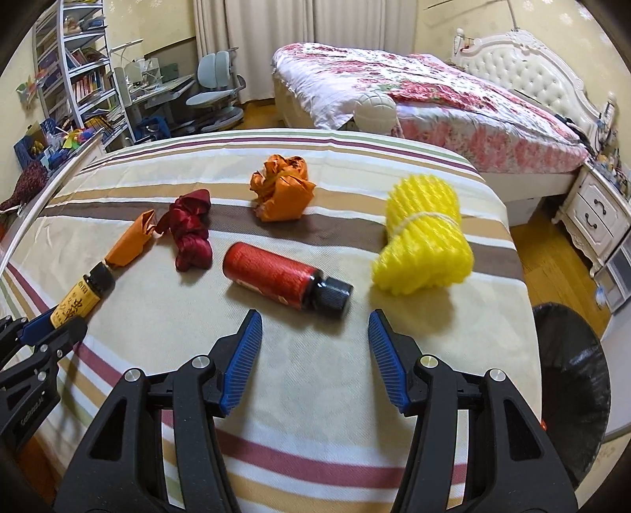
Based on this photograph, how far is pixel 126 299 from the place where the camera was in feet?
0.43

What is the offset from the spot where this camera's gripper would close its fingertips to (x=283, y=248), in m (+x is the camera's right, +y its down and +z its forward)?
(-0.023, -0.041, 0.029)

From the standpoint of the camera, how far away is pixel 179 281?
143 mm

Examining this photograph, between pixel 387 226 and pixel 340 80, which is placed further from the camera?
pixel 340 80

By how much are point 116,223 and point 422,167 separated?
32.8 centimetres

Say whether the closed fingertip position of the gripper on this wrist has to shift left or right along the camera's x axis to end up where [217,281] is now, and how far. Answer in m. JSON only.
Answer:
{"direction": "left", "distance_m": 0.062}

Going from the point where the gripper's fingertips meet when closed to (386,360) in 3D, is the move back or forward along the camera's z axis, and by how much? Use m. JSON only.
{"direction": "back", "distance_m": 0.043}

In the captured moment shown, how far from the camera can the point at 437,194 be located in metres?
0.12

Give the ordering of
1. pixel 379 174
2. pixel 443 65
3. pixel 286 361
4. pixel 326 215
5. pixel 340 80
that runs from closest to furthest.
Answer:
pixel 286 361, pixel 326 215, pixel 379 174, pixel 340 80, pixel 443 65

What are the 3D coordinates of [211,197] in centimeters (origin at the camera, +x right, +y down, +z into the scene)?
(-9.3, -5.1, 19.9)

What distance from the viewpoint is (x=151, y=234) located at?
16.0 centimetres

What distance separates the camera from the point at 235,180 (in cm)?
21.4

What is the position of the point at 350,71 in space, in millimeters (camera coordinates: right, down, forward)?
(108, -583, 609)

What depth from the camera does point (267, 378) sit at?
106mm

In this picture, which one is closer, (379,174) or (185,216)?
(185,216)

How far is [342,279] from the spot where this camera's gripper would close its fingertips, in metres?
0.03

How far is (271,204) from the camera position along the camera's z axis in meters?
0.16

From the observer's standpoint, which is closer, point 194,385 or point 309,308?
point 194,385

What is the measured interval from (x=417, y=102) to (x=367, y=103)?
186mm

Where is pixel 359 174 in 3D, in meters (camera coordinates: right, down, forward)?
(0.040, -0.074, 0.214)

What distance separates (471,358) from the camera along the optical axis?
0.350 feet

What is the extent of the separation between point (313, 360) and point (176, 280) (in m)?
0.10

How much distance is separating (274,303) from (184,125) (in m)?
2.70

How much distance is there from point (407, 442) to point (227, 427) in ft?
0.28

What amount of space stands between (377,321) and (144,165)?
1.182 ft

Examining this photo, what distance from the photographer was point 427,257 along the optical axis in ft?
0.34

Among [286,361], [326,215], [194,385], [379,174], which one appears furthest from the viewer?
[379,174]
